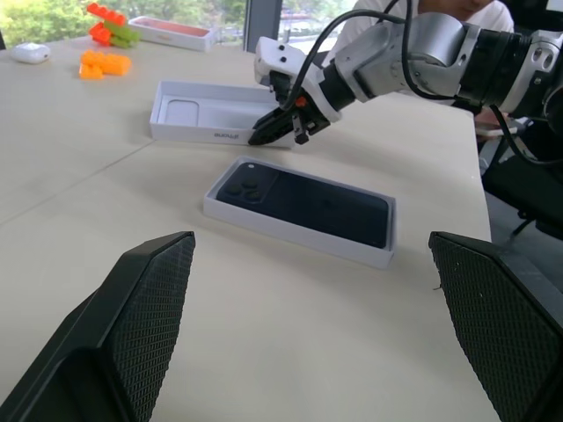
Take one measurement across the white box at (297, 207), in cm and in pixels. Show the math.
Physical size ≈ 16.6 cm
Edge pixels: (215, 183), (396, 236)
Size in the image = √((396 − 215)² + (236 − 183)²) = 189 px
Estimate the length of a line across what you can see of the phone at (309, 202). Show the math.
Physical size ≈ 15.4 cm
Edge pixels: (227, 180), (388, 225)
Size in the image = √((388 − 227)² + (225 − 180)²) = 167 px
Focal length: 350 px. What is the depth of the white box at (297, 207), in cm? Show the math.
Distance = focal length × physical size ÷ size in the image = 350 × 16.6 ÷ 189 = 30.7 cm
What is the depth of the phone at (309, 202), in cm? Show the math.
Distance = focal length × physical size ÷ size in the image = 350 × 15.4 ÷ 167 = 32.3 cm
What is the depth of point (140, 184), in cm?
32.0
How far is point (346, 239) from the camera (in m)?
0.284
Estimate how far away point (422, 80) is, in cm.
30.4
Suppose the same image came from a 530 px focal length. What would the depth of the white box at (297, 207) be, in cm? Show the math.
Distance = focal length × physical size ÷ size in the image = 530 × 16.6 ÷ 189 = 46.6 cm
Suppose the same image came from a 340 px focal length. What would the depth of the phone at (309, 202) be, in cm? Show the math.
Distance = focal length × physical size ÷ size in the image = 340 × 15.4 ÷ 167 = 31.4 cm
